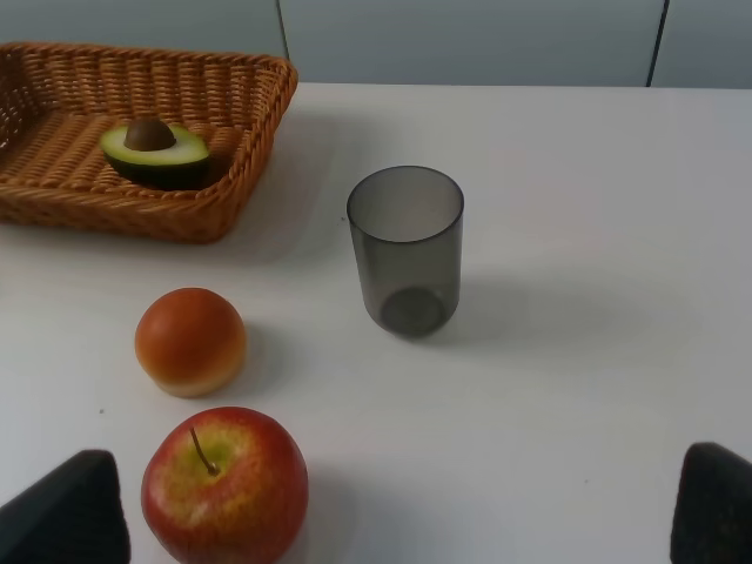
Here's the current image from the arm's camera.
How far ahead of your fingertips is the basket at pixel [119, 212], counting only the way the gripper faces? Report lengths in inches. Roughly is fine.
15
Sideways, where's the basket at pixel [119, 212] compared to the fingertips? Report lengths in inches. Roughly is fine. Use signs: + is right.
-7
